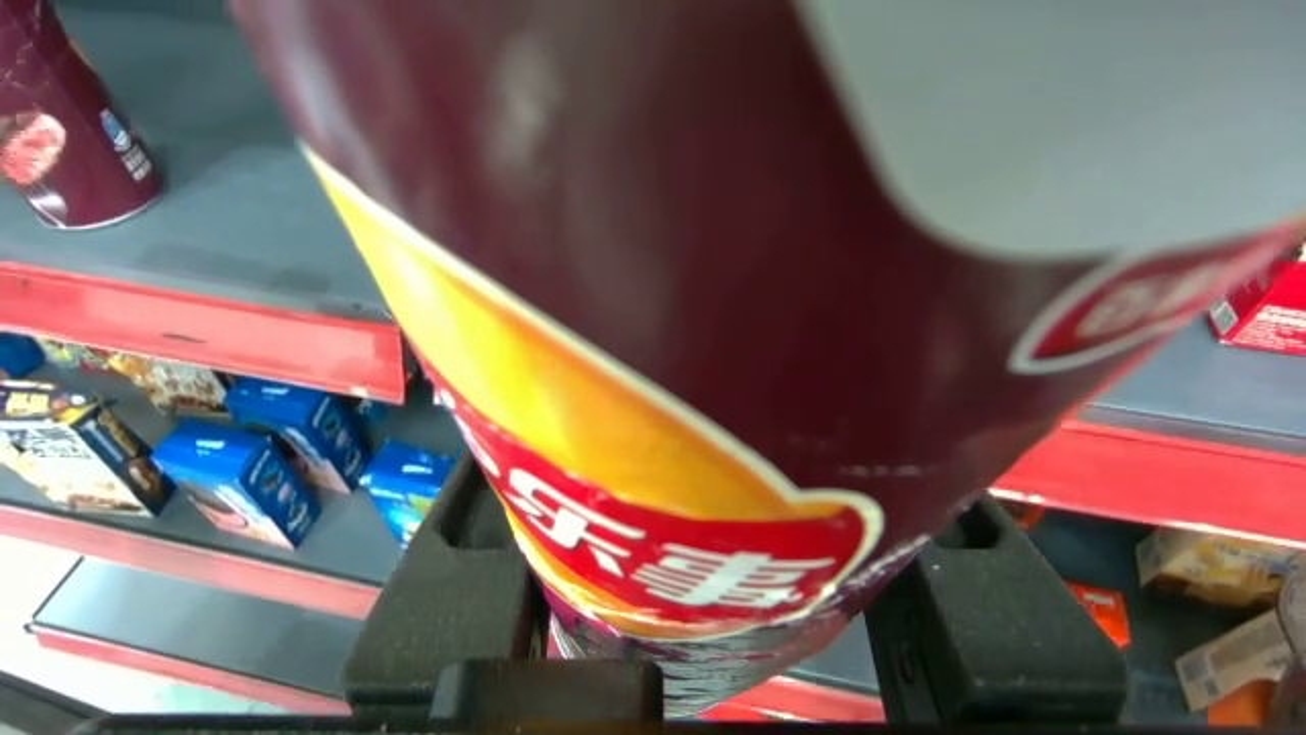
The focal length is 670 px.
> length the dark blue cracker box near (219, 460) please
159 millimetres
